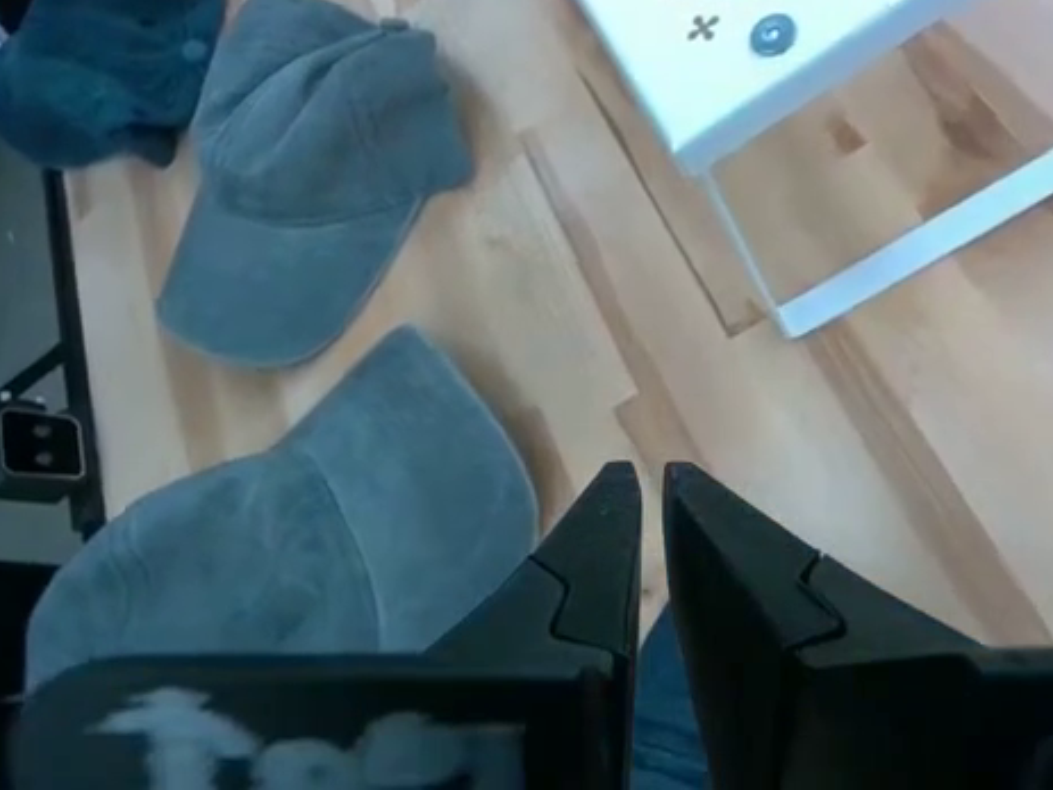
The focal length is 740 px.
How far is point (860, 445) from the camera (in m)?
0.276
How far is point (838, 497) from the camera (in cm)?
27.5
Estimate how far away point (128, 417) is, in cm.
44.4
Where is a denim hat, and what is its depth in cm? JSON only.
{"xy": [89, 83], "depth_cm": 49.1}
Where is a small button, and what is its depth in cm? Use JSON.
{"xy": [772, 37], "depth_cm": 15.1}
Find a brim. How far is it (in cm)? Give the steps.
Location: (267, 285)
Edges: (283, 364), (290, 226)
Size in pixels = √((290 − 283)² + (364 − 226)²) = 138 px
Physical size ≈ 7.2 cm
Distance from the camera = focal length × physical size / size in pixels = 740 × 7.2 / 138 = 38.6 cm
